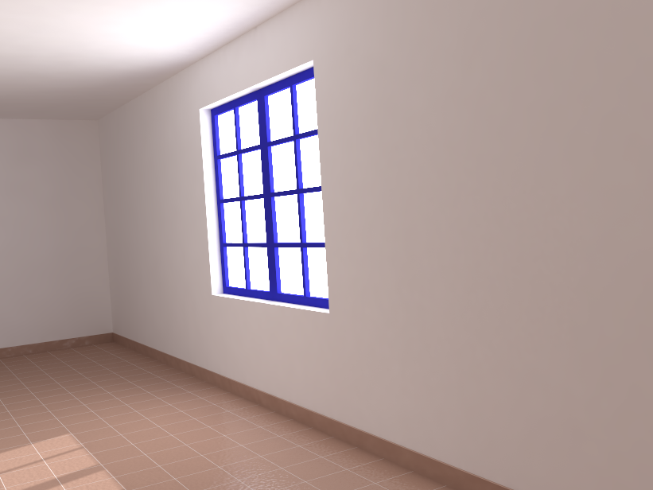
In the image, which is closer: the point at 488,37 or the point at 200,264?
the point at 488,37

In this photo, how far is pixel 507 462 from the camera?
2.90 meters

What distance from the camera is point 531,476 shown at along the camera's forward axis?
279 centimetres

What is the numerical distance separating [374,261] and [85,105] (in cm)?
449

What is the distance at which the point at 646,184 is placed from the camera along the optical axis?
2269 mm

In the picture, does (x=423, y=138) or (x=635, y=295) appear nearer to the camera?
(x=635, y=295)

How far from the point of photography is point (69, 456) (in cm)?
402

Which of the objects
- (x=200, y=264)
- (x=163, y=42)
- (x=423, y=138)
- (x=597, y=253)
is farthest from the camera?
(x=200, y=264)

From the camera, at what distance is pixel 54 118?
7601 millimetres

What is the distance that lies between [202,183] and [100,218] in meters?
2.96

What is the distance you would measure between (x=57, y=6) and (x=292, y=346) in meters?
2.38

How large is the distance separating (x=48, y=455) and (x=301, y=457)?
4.89 ft

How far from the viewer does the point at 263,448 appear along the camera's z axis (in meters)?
3.93

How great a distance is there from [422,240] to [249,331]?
2.04 m

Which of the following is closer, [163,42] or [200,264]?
[163,42]

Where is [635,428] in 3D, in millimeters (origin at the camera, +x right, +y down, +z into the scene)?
(1041, 618, 2379)

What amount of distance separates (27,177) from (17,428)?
365 cm

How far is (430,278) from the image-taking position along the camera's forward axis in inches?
127

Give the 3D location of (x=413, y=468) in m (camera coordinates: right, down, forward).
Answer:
(0.42, 1.08, 3.43)

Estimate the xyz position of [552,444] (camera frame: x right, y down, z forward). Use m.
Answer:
(0.86, 0.76, 2.69)

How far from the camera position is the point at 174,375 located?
6.00 meters

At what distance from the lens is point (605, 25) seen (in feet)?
7.71

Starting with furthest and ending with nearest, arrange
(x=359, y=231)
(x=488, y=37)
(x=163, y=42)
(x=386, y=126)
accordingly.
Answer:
(x=163, y=42) > (x=359, y=231) > (x=386, y=126) > (x=488, y=37)
